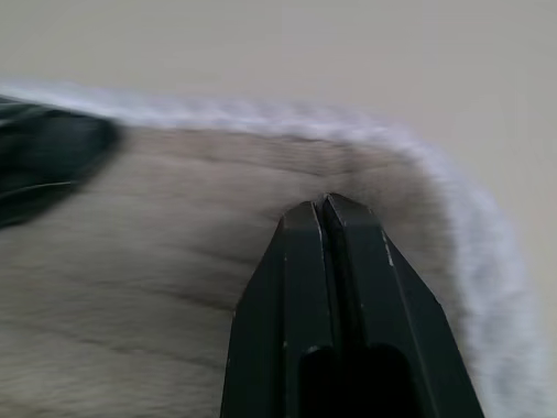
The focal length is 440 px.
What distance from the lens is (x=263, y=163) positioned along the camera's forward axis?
0.109 meters

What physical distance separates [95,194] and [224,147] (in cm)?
3.3

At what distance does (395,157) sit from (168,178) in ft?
0.180

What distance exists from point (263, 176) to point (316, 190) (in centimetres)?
1.4

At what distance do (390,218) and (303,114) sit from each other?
44 mm

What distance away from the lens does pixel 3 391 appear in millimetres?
75

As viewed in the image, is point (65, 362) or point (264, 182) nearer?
point (65, 362)

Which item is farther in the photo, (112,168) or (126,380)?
(112,168)

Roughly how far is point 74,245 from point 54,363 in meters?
0.026

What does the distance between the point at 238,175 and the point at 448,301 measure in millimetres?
56

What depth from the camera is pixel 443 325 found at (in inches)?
2.49

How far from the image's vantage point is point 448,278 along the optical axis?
83mm

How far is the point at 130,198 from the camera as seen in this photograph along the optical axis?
10.4 cm

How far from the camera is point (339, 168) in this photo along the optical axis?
4.07 inches

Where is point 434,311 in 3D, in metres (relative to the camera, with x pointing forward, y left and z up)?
(0.064, -0.023, -0.015)

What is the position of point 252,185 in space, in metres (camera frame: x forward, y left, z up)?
(0.107, 0.006, 0.006)

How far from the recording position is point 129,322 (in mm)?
83

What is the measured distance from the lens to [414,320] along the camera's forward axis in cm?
6.2

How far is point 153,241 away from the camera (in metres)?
0.097

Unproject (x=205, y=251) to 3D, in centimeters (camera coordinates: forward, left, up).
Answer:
(9.7, 1.6, -0.9)

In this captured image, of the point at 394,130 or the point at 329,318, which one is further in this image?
the point at 394,130
